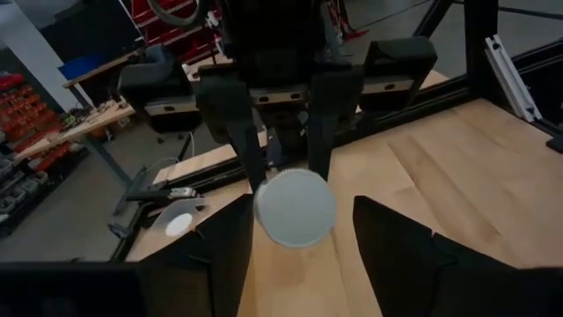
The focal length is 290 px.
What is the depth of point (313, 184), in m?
0.093
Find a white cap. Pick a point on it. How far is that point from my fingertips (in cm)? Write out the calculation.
Where the fingertips would meet: at (309, 211), depth ≈ 11.0 cm
White cap: at (294, 198), depth ≈ 9.2 cm
Forward = object depth - fingertip depth = 9.2 - 11.0 = -1.8 cm
Right of the fingertips ≈ -0.7 cm
Down from the fingertips ≈ -0.7 cm
Straight-line distance = √(forward² + right² + down²) = √((-1.8)² + (-0.7)² + (-0.7)²) = 2.1 cm
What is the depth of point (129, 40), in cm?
421.8
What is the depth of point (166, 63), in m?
0.164
